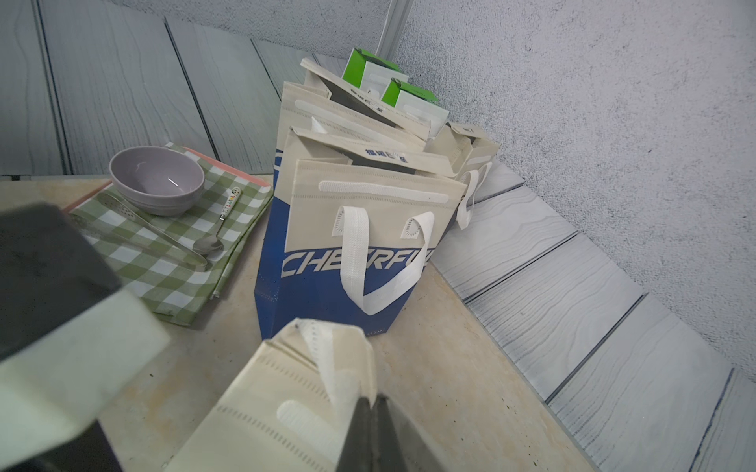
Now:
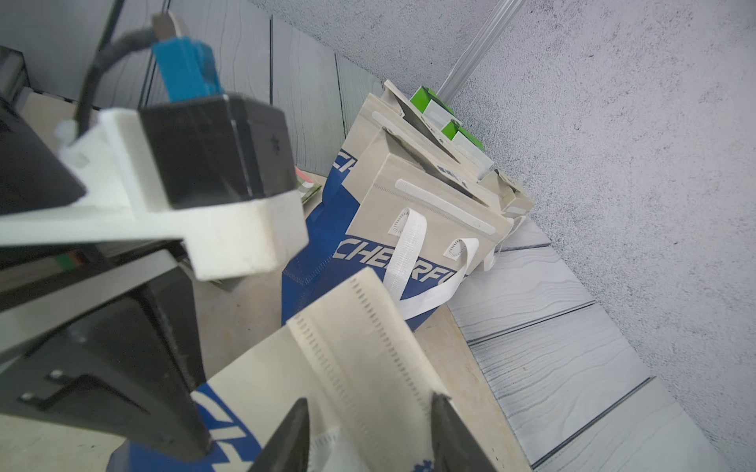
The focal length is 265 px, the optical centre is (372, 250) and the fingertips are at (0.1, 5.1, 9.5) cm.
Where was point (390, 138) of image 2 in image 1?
[300, 138]
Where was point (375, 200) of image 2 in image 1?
[303, 210]
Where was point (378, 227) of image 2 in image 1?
[319, 234]
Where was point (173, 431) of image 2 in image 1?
out of view
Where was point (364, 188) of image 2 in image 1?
[289, 200]
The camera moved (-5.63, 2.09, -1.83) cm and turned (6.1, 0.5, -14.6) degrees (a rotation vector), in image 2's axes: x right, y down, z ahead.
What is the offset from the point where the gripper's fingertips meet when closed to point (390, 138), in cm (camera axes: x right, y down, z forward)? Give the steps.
Match in image 1: (300, 138)
Lens distortion: small
Without the rotation = (300, 138) rotated by (-6.1, -0.5, 14.6) degrees = (326, 155)
Parallax in x = 326 - 390 = -64 px
Pixels from centre = 326 - 372 = -46 px
Depth = (focal length * move right - pixels from centre * move ahead) / parallax = (265 * (-5.63) - (-46) * (-1.83)) / (-64) = (-1491.95 - 84.18) / (-64) = -1576.13 / (-64) = 24.6 cm
Right of the camera ≈ 1.6 cm
Down from the camera ≈ -9.7 cm
Offset = (right, down, depth) - fingertips = (1.6, -9.7, 24.6) - (0.1, 5.1, 9.5) = (1.5, -14.8, 15.1) cm
Would the fingertips close on that exact spot? no
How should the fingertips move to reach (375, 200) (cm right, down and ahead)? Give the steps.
Match in image 1: (303, 210)
Lens distortion: small
Without the rotation = (303, 210) rotated by (-6.1, -0.5, 14.6) degrees = (310, 222)
Parallax in x = 310 - 375 = -65 px
Pixels from centre = 310 - 372 = -62 px
Depth = (focal length * move right - pixels from centre * move ahead) / parallax = (265 * (-5.63) - (-62) * (-1.83)) / (-65) = (-1491.95 - 113.46) / (-65) = -1605.41 / (-65) = 24.7 cm
Right of the camera ≈ 0.3 cm
Down from the camera ≈ -4.4 cm
Offset = (right, down, depth) - fingertips = (0.3, -4.4, 24.7) - (0.1, 5.1, 9.5) = (0.2, -9.5, 15.2) cm
Would the fingertips close on that exact spot? no
